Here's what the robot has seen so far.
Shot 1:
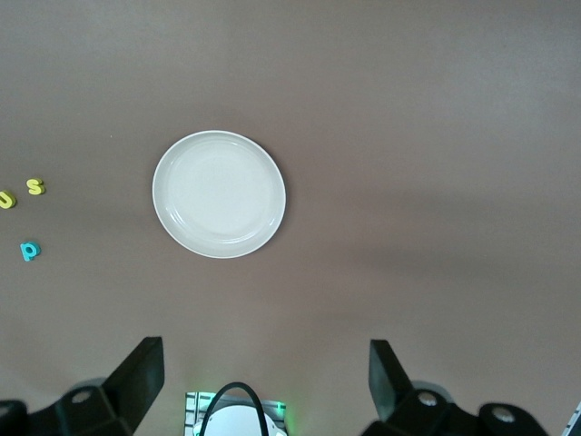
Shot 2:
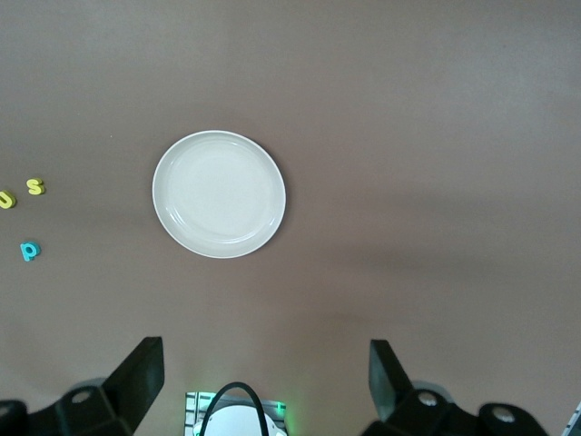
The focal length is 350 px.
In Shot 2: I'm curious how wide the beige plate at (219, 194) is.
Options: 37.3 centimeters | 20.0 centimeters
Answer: 20.0 centimeters
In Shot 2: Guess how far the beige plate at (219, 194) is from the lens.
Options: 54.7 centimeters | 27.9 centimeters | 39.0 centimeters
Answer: 54.7 centimeters
